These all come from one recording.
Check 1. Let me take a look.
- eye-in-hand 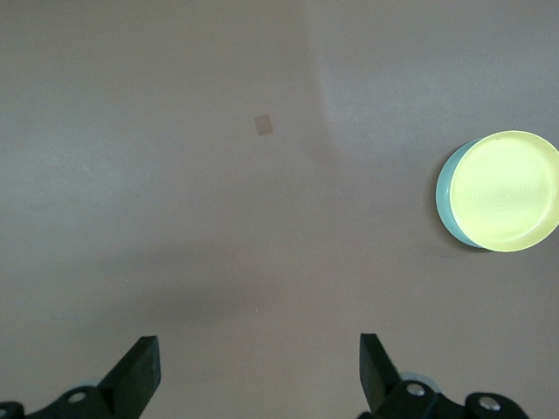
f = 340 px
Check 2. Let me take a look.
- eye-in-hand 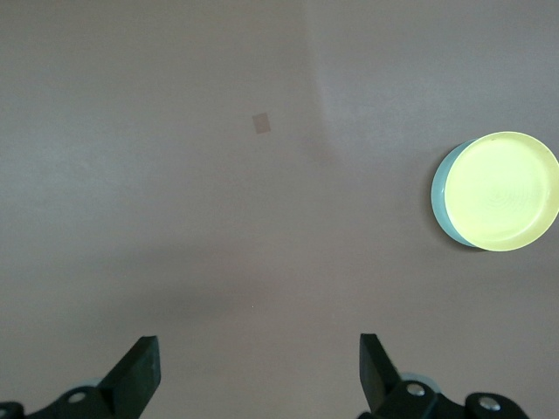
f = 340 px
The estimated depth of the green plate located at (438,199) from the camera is 54 centimetres.
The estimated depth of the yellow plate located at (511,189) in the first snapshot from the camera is 54 centimetres.
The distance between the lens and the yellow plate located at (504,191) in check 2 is 54 centimetres.
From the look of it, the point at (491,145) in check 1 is 53 centimetres from the camera.
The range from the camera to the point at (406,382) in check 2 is 11 centimetres.
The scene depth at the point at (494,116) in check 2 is 54 centimetres.
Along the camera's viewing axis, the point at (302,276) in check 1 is 56 centimetres out.
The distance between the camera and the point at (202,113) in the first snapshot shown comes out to 53 centimetres.
